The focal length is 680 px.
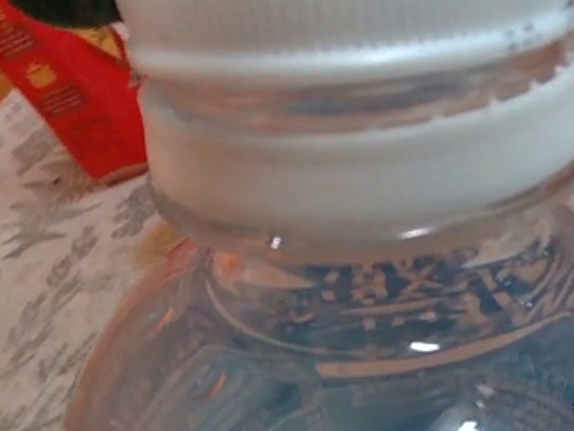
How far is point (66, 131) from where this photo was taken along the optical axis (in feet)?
1.361

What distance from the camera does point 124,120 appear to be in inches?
16.01

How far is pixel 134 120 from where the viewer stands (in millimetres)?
409

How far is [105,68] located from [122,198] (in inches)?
2.91

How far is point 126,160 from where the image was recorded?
0.422 m

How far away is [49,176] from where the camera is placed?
19.61 inches

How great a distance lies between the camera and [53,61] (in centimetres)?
38.4

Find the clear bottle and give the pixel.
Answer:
[413,421]

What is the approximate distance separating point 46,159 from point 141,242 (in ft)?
0.623

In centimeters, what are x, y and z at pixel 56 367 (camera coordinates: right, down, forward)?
(-10.4, 7.0, 32.7)

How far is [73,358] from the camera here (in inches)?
12.85

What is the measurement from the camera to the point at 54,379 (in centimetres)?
32.0

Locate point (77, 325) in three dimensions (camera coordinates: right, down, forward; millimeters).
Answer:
(-100, 54, 345)
